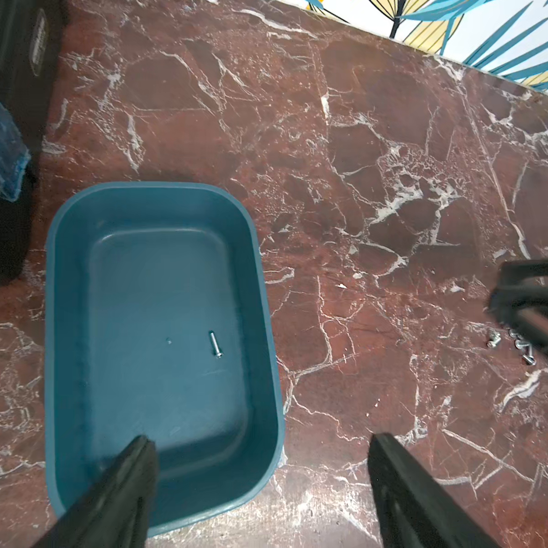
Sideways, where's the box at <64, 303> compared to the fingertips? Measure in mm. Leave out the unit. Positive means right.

-154

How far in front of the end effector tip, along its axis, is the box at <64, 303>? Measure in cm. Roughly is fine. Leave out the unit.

14

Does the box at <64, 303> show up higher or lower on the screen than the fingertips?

higher

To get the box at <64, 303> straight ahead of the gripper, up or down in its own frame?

down

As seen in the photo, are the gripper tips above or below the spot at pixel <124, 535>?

above

